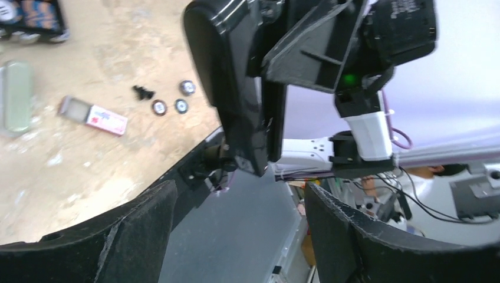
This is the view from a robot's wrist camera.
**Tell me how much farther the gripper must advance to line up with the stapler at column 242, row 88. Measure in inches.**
1.4 in

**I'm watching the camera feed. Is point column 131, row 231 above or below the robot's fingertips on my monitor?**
Below

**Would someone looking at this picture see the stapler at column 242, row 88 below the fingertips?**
No

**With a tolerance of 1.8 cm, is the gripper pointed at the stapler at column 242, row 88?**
No

